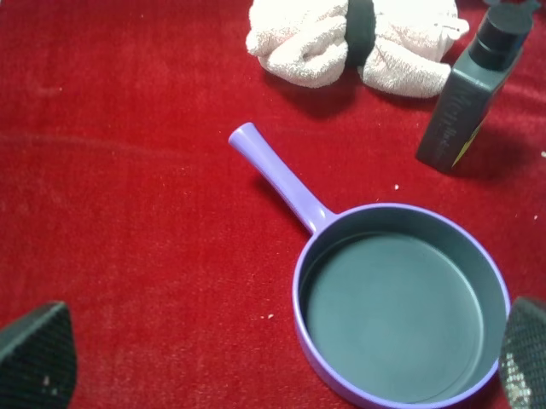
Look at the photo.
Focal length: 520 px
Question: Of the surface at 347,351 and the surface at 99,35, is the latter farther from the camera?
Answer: yes

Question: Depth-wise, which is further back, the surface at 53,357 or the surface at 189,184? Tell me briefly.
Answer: Looks like the surface at 189,184.

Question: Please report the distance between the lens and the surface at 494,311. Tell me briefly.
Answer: 36.4 cm, roughly.

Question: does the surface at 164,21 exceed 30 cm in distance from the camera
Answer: yes

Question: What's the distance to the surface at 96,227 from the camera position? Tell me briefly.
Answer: Maybe 41.0 cm.

